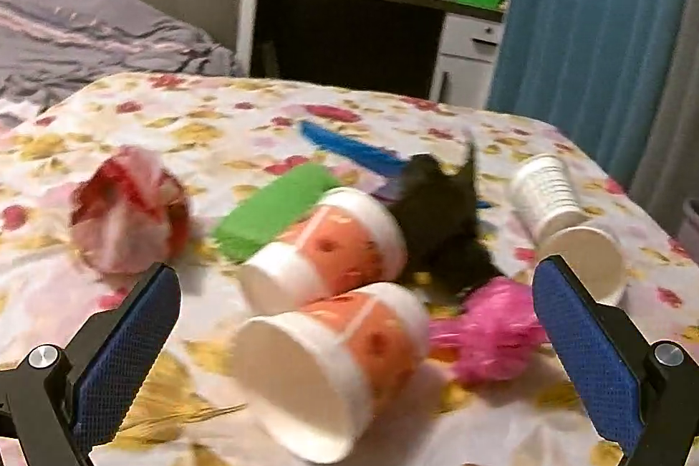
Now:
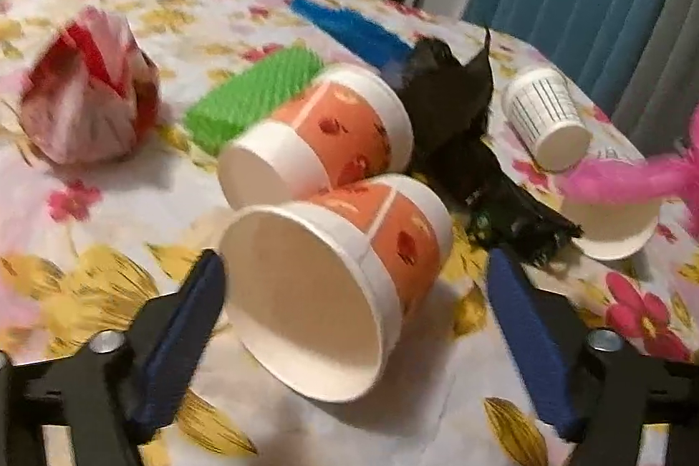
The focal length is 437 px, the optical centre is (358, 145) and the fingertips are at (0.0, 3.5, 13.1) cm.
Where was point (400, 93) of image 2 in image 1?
[396, 206]
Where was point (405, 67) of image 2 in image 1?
[401, 181]
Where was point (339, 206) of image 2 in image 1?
[321, 314]
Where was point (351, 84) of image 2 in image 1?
[347, 206]
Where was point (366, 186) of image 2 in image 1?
[351, 295]
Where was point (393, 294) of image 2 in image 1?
[362, 382]
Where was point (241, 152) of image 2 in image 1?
[255, 268]
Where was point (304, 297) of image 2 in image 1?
[297, 384]
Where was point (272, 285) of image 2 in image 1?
[275, 374]
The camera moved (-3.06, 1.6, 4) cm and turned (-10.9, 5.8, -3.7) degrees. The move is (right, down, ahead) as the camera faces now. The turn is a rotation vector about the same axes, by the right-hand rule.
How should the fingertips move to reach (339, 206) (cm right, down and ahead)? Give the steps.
Match in image 1: (321, 314)
Lens distortion: small
Without the rotation = (321, 314) rotated by (10.9, -5.8, 3.7) degrees = (271, 222)
Shift in x = 271 - 339 = -68 px
Pixels from centre = 271 - 358 = -87 px
Depth = (focal length * move right - pixels from centre * move ahead) / shift = (437 * (-3.06) - (-87) * 4) / (-68) = (-1337.22 - (-348)) / (-68) = -989.22 / (-68) = 14.5 cm
Right of the camera = (x - centre x) * depth / focal length = (339 - 358) * 14.5 / 437 = -0.6 cm
Down from the camera = (y - centre y) * depth / focal length = (206 - 145) * 14.5 / 437 = 2.0 cm
Offset = (right, down, depth) - fingertips = (-0.6, 2.0, 14.5) - (0.0, 3.5, 13.1) = (-0.6, -1.5, 1.4) cm
Between the fingers? no
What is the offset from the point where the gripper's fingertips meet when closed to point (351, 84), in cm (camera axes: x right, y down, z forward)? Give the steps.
Match in image 1: (347, 206)
Lens distortion: small
Without the rotation = (347, 206) rotated by (10.9, -5.8, 3.7) degrees = (301, 120)
Shift in x = 301 - 351 = -50 px
Pixels from centre = 301 - 358 = -57 px
Depth = (focal length * move right - pixels from centre * move ahead) / shift = (437 * (-3.06) - (-57) * 4) / (-50) = (-1337.22 - (-228)) / (-50) = -1109.22 / (-50) = 22.2 cm
Right of the camera = (x - centre x) * depth / focal length = (351 - 358) * 22.2 / 437 = -0.4 cm
Down from the camera = (y - centre y) * depth / focal length = (84 - 145) * 22.2 / 437 = -3.1 cm
Offset = (right, down, depth) - fingertips = (-0.4, -3.1, 22.2) - (0.0, 3.5, 13.1) = (-0.4, -6.6, 9.1) cm
Between the fingers? no
